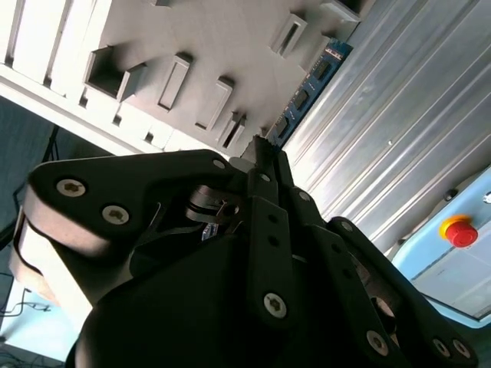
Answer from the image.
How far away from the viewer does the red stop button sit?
33.2 centimetres
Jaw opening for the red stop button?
2.9 centimetres
